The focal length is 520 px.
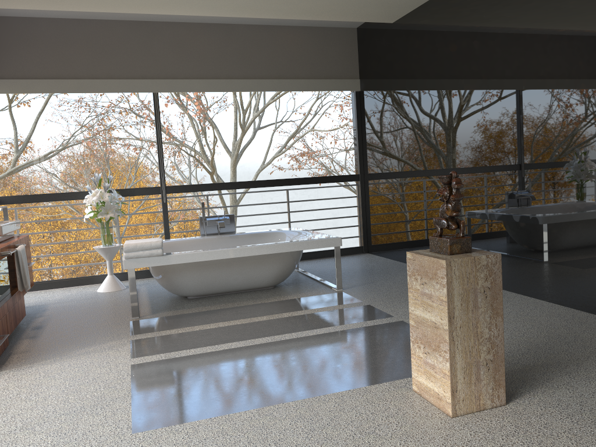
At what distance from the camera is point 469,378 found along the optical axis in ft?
7.45

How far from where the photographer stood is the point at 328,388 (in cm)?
265

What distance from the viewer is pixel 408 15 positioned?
5575mm

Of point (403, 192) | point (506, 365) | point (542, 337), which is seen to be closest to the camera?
point (506, 365)

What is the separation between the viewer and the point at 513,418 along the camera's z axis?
2.21 metres

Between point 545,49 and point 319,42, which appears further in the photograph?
point 319,42

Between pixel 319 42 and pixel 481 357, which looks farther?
pixel 319 42

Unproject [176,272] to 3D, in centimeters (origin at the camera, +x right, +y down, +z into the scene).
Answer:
(-110, 49, 466)

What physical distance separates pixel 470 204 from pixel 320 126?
438 centimetres

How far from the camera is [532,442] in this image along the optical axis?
2.02 meters

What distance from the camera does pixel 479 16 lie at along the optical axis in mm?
4509

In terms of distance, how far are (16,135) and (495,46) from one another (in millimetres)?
16028

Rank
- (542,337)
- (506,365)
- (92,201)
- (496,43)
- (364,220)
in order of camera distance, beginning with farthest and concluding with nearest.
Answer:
(364,220) > (92,201) > (496,43) > (542,337) > (506,365)

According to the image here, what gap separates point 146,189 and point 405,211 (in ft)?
10.0

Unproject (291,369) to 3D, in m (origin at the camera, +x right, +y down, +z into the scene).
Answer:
(-0.04, 0.86, 2.95)

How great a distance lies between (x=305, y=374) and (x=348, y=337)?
68cm

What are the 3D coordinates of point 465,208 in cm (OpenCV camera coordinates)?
(160, -9, 492)

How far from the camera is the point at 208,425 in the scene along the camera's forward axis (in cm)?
232

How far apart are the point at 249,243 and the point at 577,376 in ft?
12.2

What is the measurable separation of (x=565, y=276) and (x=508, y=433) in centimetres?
213

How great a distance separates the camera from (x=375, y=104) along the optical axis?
21.3ft

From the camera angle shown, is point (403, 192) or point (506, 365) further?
point (403, 192)

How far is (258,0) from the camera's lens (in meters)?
4.90
